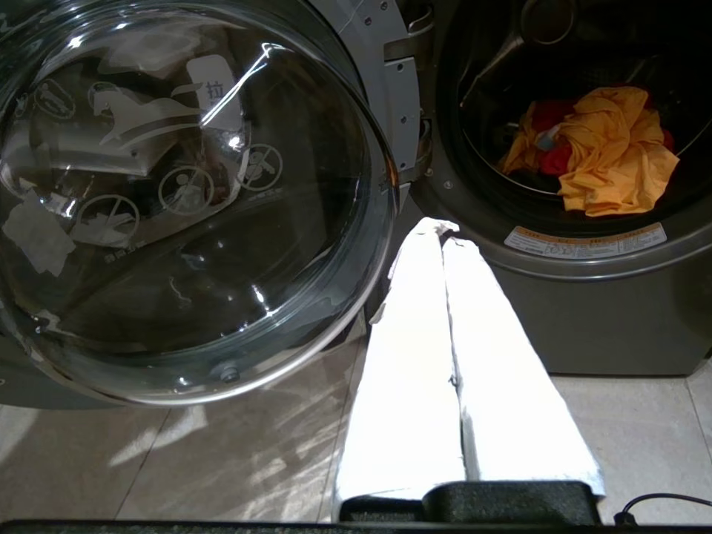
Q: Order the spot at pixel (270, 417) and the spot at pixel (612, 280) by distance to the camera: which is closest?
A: the spot at pixel (612, 280)
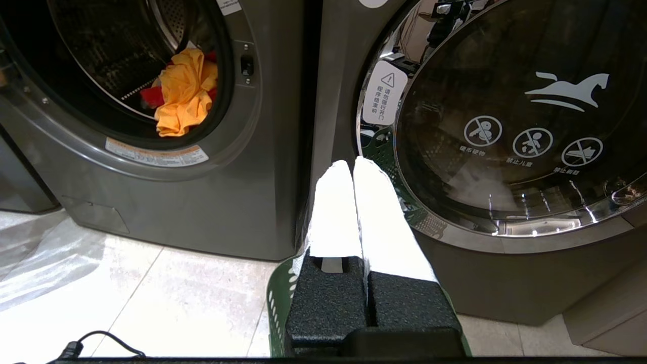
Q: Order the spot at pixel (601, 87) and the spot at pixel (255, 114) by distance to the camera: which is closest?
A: the spot at pixel (601, 87)
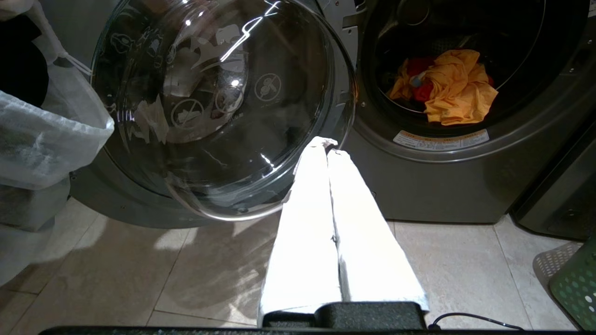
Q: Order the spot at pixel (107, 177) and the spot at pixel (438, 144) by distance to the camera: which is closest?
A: the spot at pixel (107, 177)
